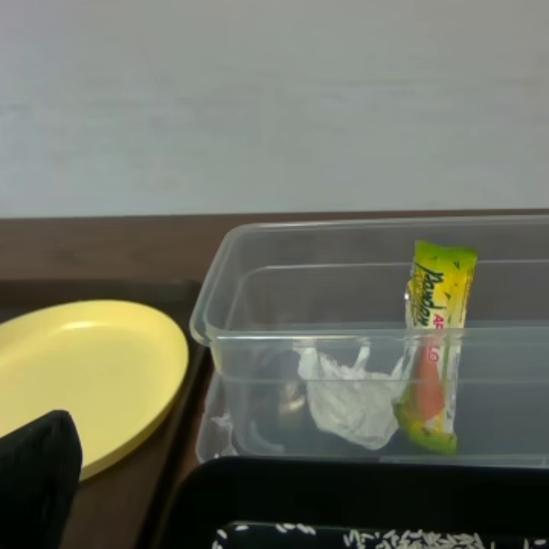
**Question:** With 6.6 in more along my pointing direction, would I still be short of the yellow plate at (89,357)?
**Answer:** Yes.

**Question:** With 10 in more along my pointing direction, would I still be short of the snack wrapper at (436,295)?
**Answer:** No.

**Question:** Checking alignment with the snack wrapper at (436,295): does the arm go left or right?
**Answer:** Right, I think.

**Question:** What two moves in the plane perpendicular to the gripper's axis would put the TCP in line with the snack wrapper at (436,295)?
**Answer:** You'd move 3.1 in right and 3.0 in down.

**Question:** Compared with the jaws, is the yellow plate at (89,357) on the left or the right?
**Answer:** Left for the yellow plate at (89,357).

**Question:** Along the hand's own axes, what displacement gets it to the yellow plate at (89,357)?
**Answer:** Move the gripper 6.9 in left, 5.8 in down and 9.7 in forward.

